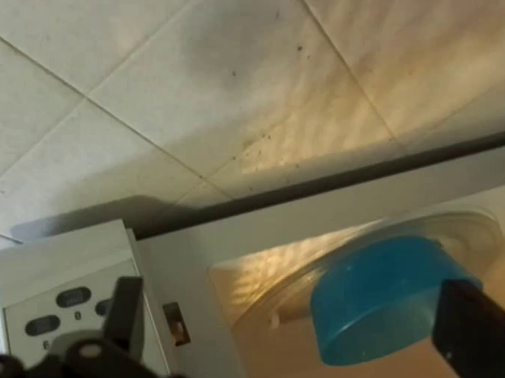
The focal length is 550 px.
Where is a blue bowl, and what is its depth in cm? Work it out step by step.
Pixel: (374, 296)
Opposite edges: (314, 328), (459, 264)
Span in the image = sqrt((459 - 314)^2 + (328 - 264)^2) = 158 px
True span: about 10.2 cm
Depth = focal length * true span / span in the image = 550 * 10.2 / 158 = 35.5 cm
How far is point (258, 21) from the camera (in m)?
0.265
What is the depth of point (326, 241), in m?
0.355
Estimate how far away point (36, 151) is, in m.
0.287
